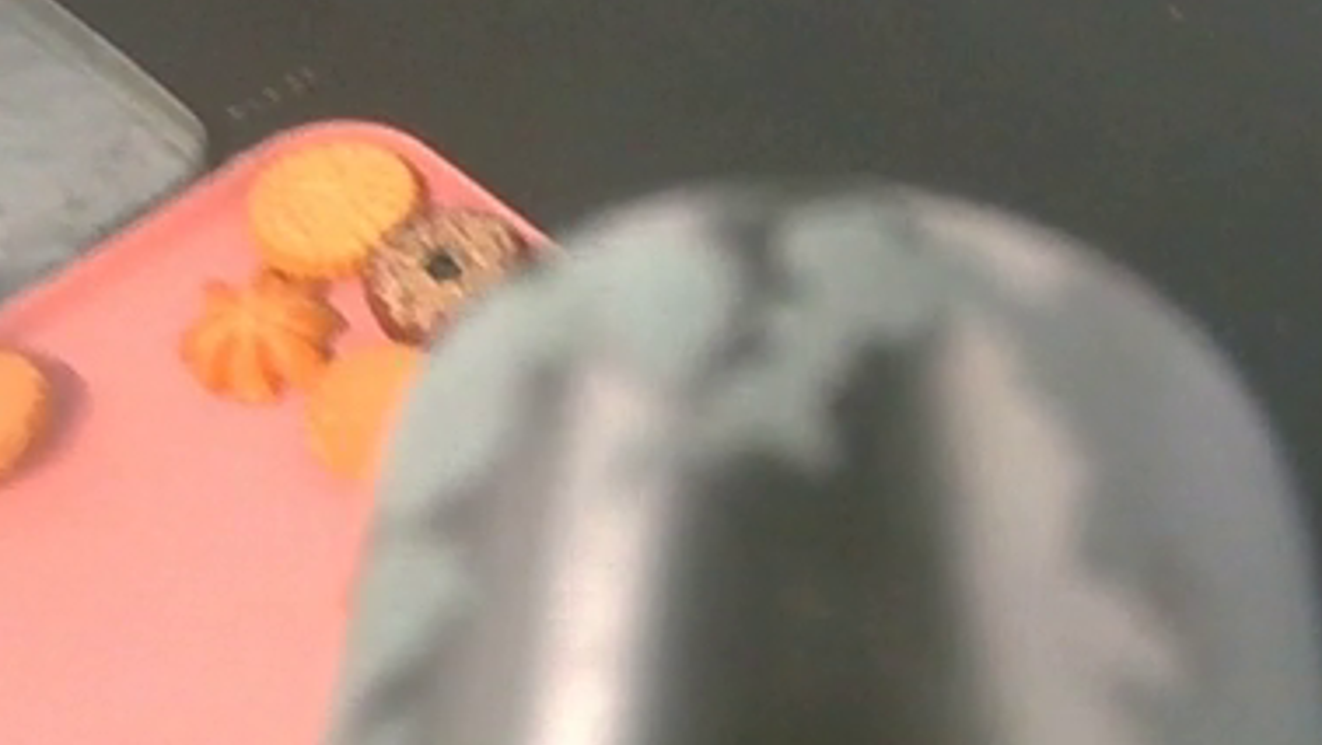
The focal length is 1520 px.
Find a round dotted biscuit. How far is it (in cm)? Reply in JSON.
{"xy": [340, 190], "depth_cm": 44.0}
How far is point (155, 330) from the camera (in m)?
0.414
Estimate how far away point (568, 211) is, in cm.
46.2
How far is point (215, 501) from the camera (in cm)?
38.0
